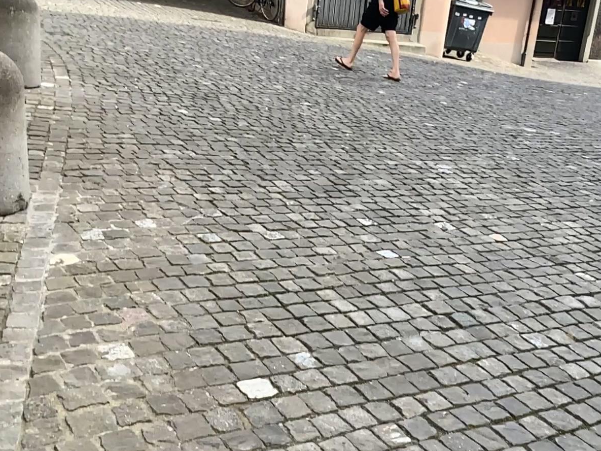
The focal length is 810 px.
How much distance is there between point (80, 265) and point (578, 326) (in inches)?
81.2

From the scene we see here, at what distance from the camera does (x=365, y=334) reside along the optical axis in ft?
9.83

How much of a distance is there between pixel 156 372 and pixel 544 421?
1.25 metres

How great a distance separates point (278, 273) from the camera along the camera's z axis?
3.44 meters

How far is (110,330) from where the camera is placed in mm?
2732

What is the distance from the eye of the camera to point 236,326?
2893 millimetres

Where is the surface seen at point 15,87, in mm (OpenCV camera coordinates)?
(-1224, -595, 3561)

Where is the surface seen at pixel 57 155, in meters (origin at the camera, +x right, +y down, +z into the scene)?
(-1.38, -0.40, 4.69)

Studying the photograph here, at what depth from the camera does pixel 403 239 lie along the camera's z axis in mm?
4131

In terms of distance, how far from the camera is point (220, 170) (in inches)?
189

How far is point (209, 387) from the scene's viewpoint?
247cm

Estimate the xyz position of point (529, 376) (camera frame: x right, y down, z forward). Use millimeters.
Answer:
(821, 541, 2863)

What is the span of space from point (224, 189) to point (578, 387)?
2.29 metres

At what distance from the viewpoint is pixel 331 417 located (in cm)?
241

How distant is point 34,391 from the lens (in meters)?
2.34
